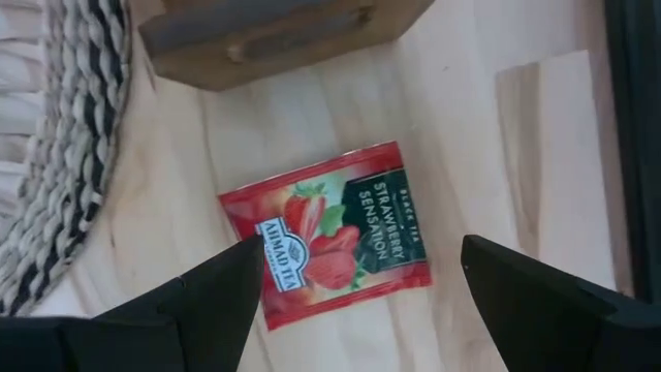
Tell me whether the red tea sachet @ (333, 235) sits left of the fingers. Yes.
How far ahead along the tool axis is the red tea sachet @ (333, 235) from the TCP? 2.7 centimetres.
